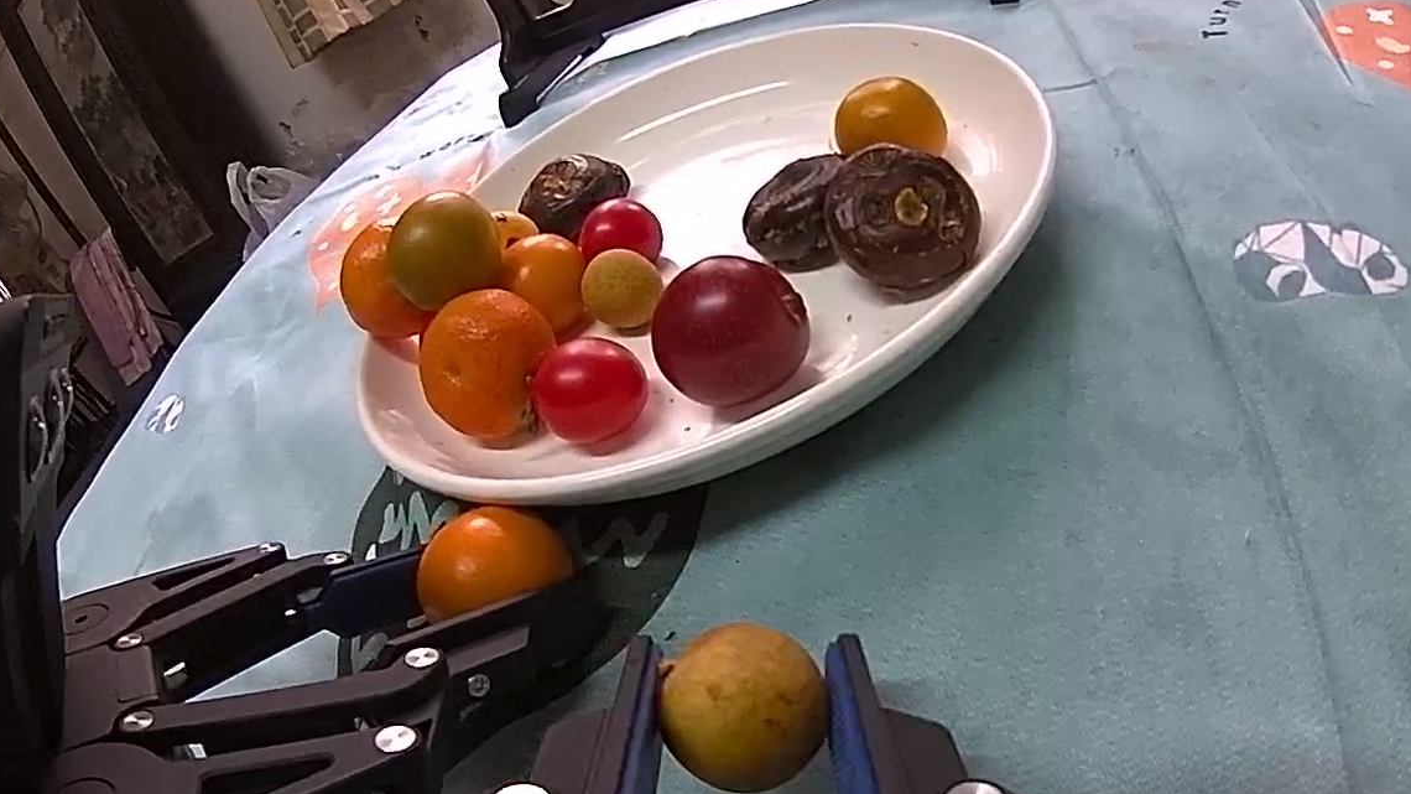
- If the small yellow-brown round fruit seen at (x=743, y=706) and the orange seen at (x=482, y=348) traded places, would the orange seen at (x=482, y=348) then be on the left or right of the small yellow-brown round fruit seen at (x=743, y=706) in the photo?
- Right.
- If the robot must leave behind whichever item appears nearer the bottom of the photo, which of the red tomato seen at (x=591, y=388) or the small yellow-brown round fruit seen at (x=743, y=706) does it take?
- The red tomato.
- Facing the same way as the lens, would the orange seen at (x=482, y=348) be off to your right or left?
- Left.
